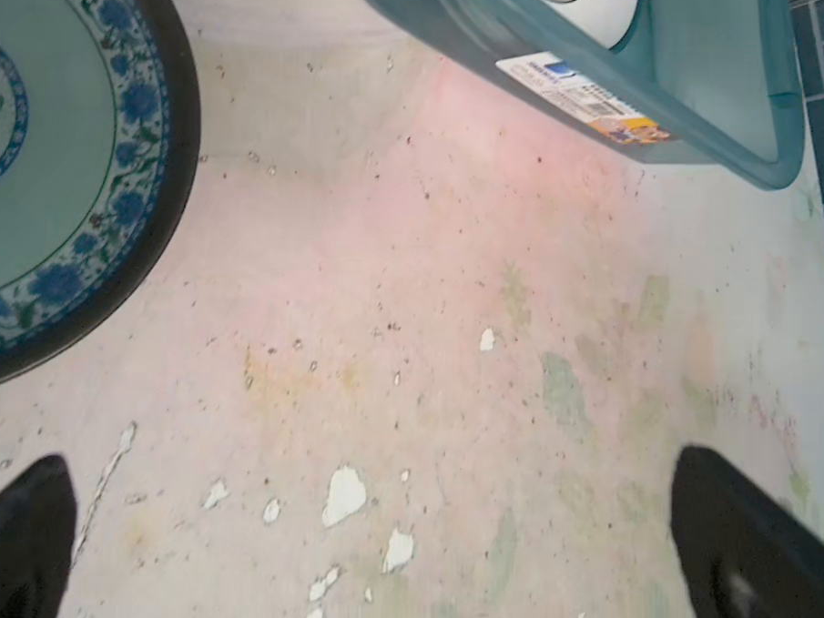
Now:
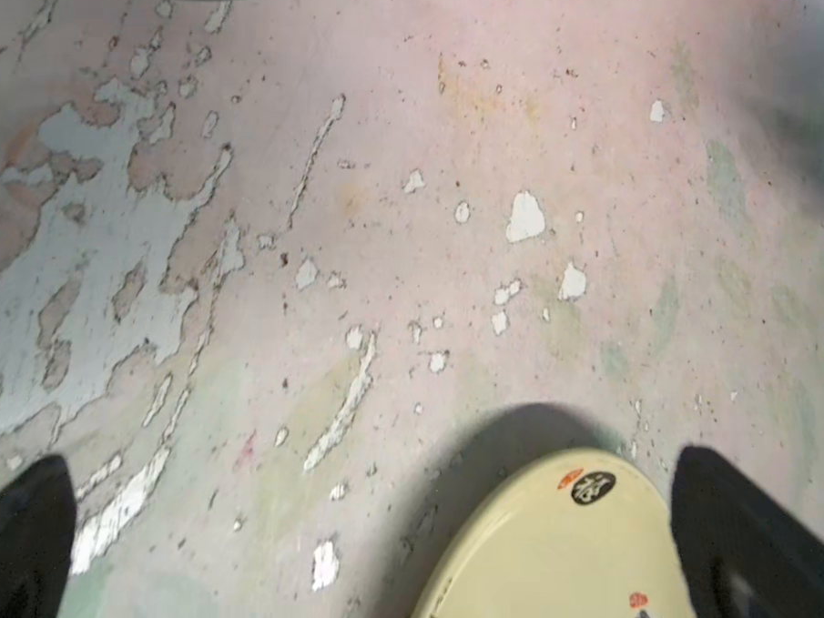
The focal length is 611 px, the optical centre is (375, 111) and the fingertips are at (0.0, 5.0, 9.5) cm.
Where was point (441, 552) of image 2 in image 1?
out of view
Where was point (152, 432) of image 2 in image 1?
out of view
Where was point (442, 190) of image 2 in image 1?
[249, 493]
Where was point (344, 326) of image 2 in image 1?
out of view
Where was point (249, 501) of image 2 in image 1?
out of view
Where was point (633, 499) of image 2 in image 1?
out of view
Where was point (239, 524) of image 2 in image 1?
out of view
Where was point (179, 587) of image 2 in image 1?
out of view
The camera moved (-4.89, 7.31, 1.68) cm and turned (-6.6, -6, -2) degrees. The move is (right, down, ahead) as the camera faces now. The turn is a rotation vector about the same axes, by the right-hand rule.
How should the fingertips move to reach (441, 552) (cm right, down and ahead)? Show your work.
Same point in image 1: out of view, so can't triangulate
Estimated depth ~ 19.9 cm
Right of the camera ~ 2.2 cm
Down from the camera ~ 13.4 cm
Offset = (right, down, depth) - fingertips = (2.2, 13.4, 19.9) - (0.0, 5.0, 9.5) = (2.2, 8.4, 10.4) cm
If I closed now, would that point be between the fingertips? no
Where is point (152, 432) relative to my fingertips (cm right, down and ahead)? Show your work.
Same point in image 1: out of view, so can't triangulate
Estimated depth ~ 15.5 cm
Right of the camera ~ -5.6 cm
Down from the camera ~ 7.6 cm
Offset = (right, down, depth) - fingertips = (-5.6, 7.6, 15.5) - (0.0, 5.0, 9.5) = (-5.6, 2.6, 6.0) cm
If I closed now, would that point be between the fingertips? no
